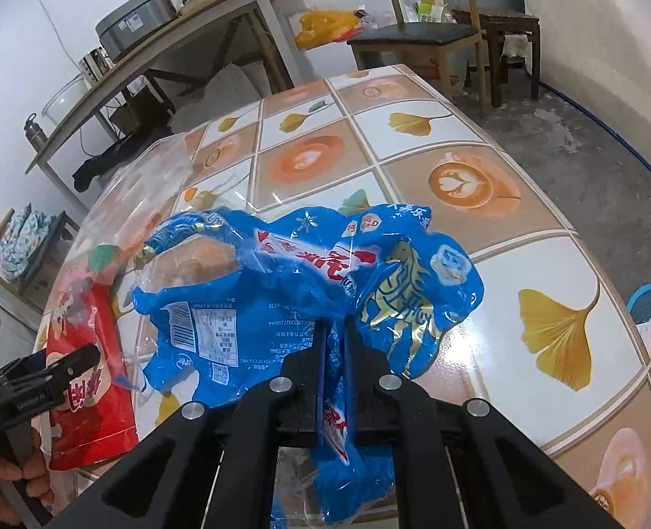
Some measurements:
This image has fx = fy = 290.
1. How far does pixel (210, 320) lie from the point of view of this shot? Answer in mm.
127mm
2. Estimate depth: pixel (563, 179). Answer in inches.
26.5in
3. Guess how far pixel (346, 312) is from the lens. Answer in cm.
11.3cm
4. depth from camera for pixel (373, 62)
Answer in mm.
1123mm
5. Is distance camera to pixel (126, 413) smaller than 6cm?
no
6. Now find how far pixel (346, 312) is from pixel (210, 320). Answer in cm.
6.5cm
